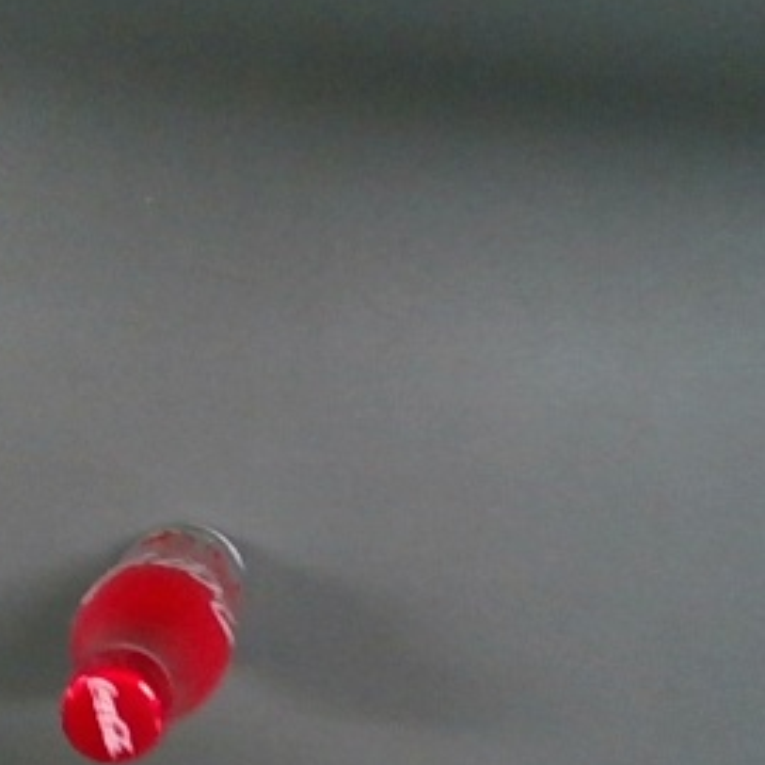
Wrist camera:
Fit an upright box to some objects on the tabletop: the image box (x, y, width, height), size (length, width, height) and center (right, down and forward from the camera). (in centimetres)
1. red bottle: [62, 525, 181, 237], [4.3, 4.0, 18.4], [-7.1, 7.3, 35.4] cm

